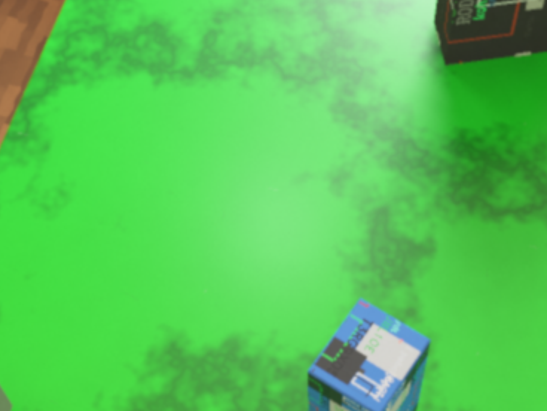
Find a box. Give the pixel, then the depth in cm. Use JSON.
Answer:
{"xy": [363, 407], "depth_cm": 54.0}

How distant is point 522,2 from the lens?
2.608ft

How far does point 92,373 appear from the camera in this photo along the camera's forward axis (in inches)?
29.11

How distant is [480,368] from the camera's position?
0.732 metres

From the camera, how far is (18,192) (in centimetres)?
80.5

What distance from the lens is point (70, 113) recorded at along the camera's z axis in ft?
2.737

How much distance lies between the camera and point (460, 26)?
80.8cm
